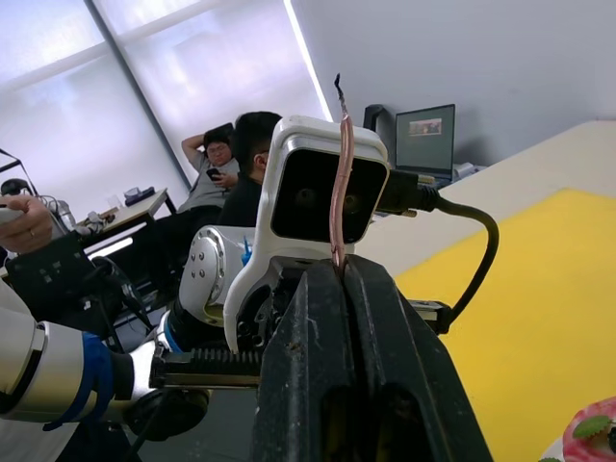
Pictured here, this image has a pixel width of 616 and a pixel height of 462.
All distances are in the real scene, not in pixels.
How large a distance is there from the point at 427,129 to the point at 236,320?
1.210 meters

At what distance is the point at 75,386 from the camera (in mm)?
275

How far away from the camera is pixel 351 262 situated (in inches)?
3.40

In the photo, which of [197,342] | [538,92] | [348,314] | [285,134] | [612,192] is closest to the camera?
[348,314]

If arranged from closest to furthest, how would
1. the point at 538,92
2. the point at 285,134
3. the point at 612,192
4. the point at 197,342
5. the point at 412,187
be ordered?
the point at 285,134 → the point at 412,187 → the point at 197,342 → the point at 612,192 → the point at 538,92

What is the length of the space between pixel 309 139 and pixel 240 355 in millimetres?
90

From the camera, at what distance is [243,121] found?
110.9 centimetres

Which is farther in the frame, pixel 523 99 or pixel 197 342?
pixel 523 99

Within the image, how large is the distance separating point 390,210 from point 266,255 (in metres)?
0.062

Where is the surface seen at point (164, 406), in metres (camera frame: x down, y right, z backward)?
(0.140, -0.113, -0.293)

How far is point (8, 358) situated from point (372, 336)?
0.935 ft

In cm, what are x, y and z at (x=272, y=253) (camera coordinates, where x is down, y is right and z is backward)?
(1.1, -1.6, -17.1)

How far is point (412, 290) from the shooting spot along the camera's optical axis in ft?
1.542

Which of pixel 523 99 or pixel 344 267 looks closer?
pixel 344 267

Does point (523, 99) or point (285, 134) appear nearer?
point (285, 134)

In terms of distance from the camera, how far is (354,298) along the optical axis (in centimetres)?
7.5

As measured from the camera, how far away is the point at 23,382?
9.87 inches

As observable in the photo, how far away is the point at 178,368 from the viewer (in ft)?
0.427

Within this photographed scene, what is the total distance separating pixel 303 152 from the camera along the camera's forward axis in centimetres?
14.6

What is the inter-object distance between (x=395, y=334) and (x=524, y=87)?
3.445ft

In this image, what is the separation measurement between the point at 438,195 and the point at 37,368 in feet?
0.940

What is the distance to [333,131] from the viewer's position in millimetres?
152

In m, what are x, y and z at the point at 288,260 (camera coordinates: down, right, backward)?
(0.014, -0.009, -0.168)
